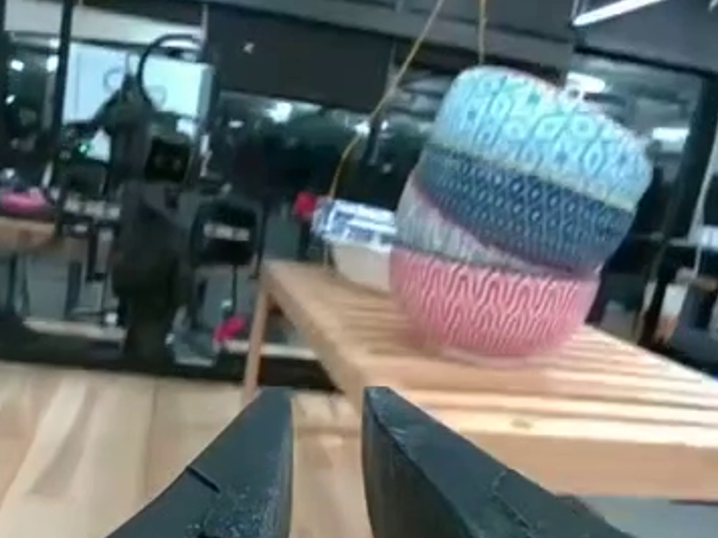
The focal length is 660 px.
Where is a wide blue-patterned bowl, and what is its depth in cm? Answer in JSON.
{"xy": [512, 120], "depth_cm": 32.1}
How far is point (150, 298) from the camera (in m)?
0.748
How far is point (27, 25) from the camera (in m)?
3.450
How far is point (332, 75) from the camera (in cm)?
434.9
